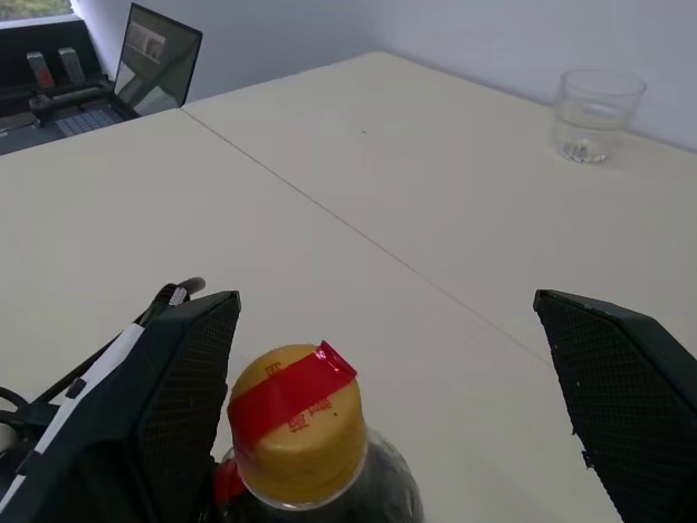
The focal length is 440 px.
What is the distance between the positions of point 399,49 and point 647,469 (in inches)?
32.54

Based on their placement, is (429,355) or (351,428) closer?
(351,428)

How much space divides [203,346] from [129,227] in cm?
38.2

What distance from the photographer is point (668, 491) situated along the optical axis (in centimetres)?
6.4

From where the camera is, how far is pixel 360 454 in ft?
0.292

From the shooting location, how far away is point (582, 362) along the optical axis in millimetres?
85

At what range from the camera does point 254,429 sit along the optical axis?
83 mm

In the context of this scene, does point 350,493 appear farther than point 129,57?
No

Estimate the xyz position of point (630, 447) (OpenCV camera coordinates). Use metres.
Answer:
(0.046, 0.030, 0.072)

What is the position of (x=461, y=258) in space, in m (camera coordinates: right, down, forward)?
(0.095, -0.003, 0.375)

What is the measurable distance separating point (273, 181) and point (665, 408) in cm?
44.0

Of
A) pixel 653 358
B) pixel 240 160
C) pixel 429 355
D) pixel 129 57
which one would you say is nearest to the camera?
pixel 653 358

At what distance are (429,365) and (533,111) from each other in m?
0.457

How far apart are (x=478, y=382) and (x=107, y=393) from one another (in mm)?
258

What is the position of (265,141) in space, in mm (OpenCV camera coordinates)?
(-103, -148, 541)

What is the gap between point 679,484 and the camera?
62 millimetres

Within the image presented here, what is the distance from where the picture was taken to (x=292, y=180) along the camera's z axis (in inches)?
18.60

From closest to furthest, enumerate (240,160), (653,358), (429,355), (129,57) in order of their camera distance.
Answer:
(653,358), (429,355), (240,160), (129,57)

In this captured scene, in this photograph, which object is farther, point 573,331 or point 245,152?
point 245,152

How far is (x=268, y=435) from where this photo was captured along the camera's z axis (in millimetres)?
81

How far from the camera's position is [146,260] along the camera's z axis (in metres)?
0.375

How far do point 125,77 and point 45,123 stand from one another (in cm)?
18.8

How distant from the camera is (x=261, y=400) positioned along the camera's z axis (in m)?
0.086
